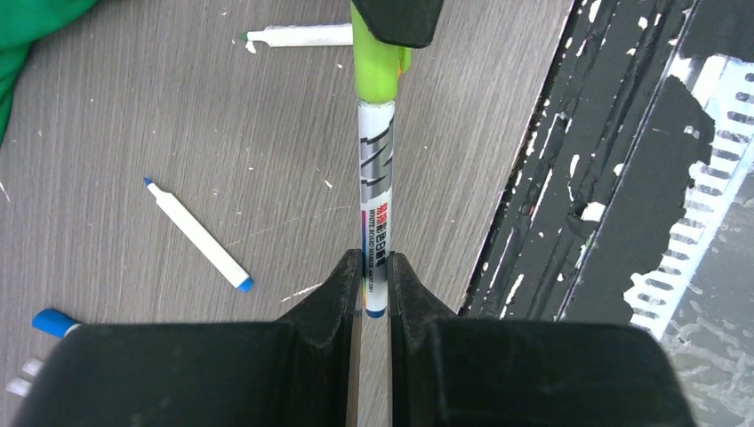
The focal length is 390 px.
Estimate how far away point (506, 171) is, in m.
0.250
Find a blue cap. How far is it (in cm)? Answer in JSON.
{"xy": [51, 320], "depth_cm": 31.1}
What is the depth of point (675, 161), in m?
0.231
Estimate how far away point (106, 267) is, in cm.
30.7
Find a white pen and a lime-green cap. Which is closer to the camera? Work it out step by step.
White pen: at (168, 204), depth ~ 28.3 cm
Lime-green cap: at (381, 60), depth ~ 9.0 cm
Comparison: 9.0 < 28.3
Closer: lime-green cap
